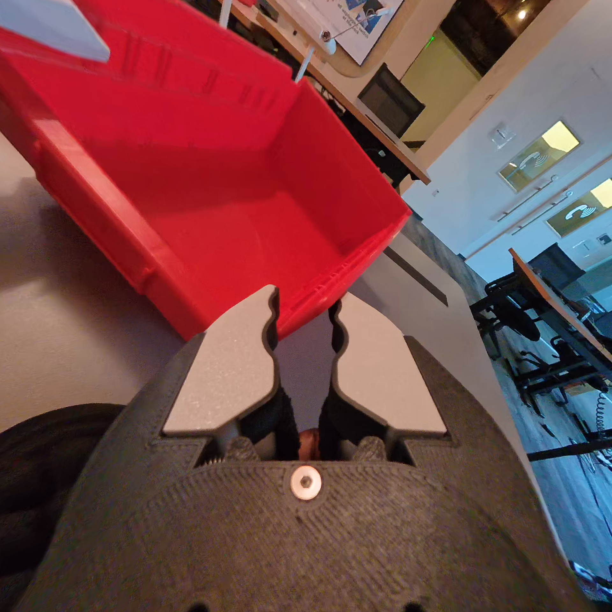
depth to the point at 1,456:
0.090 m
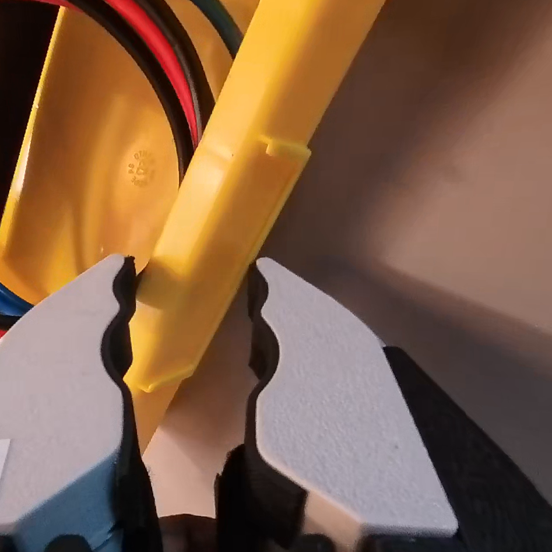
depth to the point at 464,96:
0.136 m
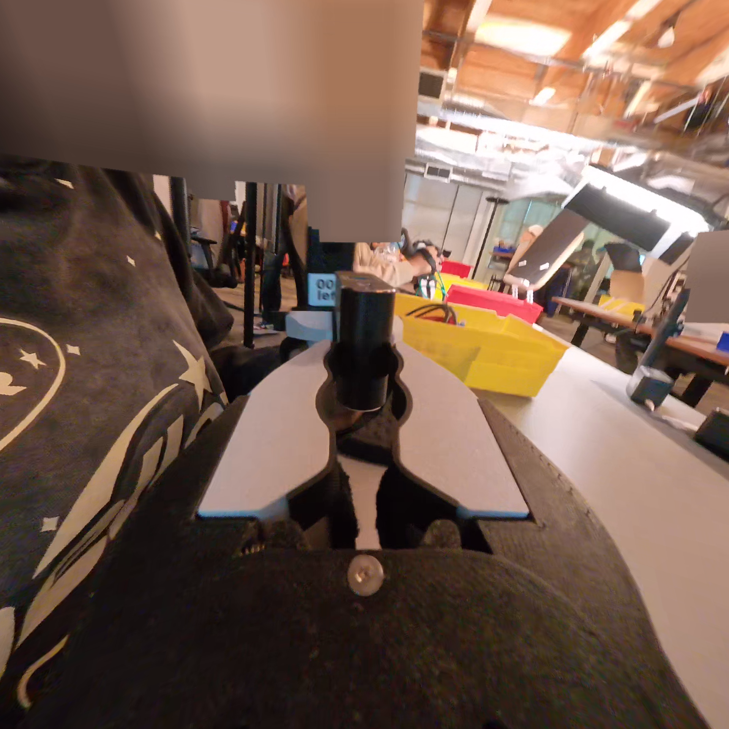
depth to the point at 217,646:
0.042 m
